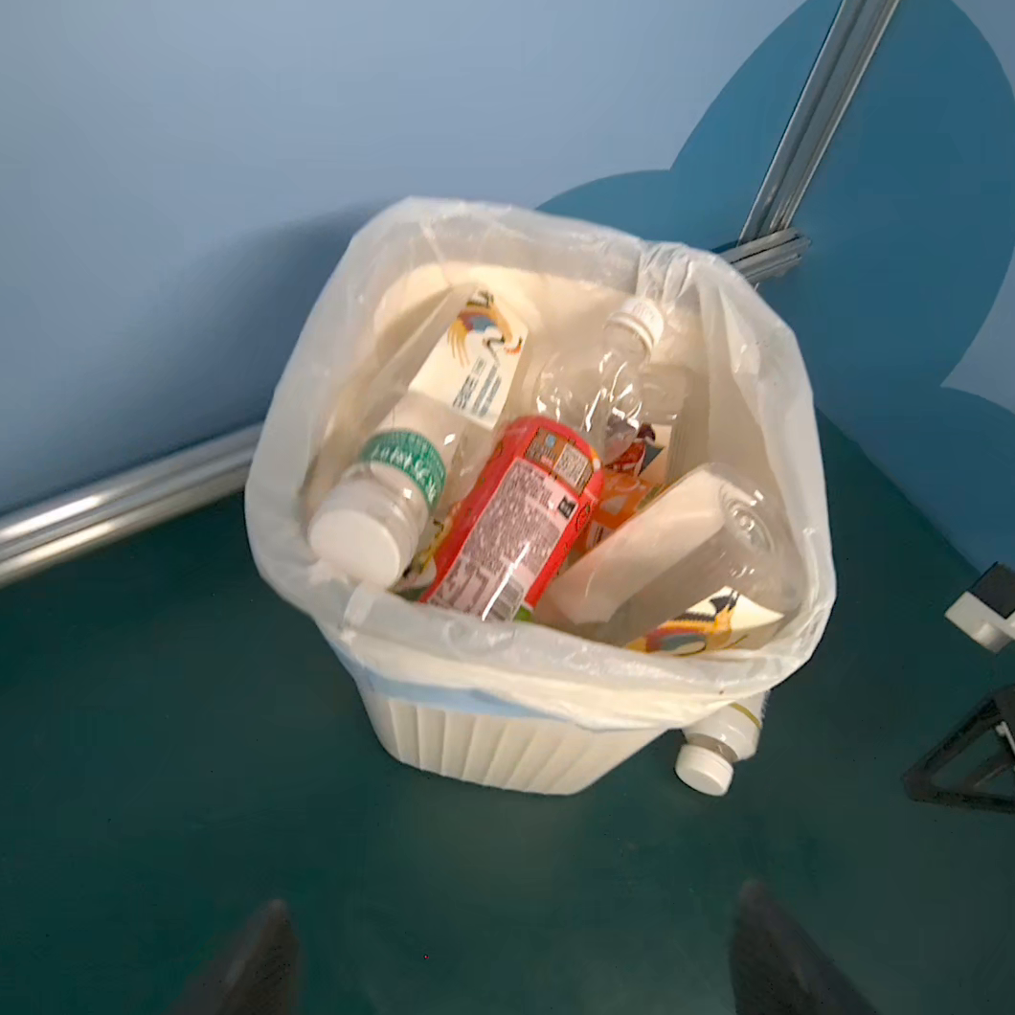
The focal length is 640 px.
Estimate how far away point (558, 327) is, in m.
0.368
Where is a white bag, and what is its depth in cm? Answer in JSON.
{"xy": [428, 247], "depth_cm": 34.5}
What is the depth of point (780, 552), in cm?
27.3
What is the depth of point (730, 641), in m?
0.258
